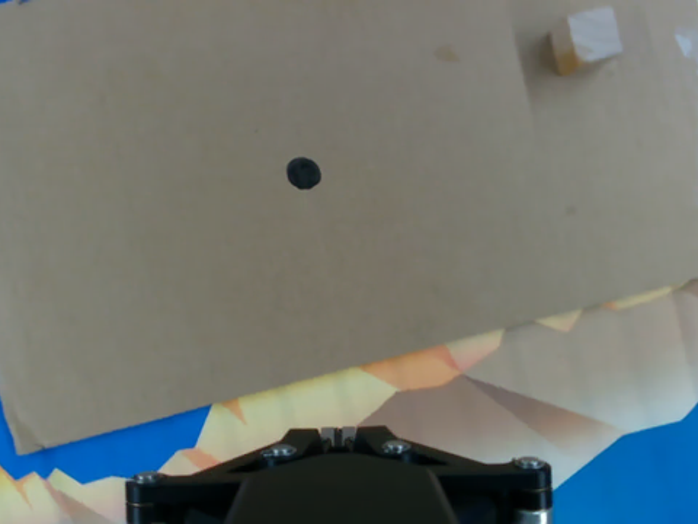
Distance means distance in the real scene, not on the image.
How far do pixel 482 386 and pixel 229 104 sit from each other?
0.834 ft

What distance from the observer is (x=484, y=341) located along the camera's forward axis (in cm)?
44.4

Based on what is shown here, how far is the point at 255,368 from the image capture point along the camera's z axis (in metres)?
0.437

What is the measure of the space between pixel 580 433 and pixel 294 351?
0.663 ft

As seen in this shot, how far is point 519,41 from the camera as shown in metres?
0.445

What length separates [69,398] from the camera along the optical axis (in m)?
0.433

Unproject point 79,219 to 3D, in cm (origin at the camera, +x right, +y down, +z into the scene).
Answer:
(-17.8, -2.8, 43.3)

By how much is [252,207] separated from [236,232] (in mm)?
20

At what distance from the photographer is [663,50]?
1.471 feet

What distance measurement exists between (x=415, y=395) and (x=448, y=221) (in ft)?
0.390

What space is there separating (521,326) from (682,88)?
0.194 m

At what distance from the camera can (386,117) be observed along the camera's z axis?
0.442m

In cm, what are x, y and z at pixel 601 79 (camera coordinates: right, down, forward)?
(16.9, -12.2, 44.6)

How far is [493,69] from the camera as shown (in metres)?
0.444

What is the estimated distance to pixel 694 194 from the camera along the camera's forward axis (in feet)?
1.471

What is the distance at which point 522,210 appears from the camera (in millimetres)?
444

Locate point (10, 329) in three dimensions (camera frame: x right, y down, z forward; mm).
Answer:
(-222, 45, 431)

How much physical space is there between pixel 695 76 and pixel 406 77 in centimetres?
19.6
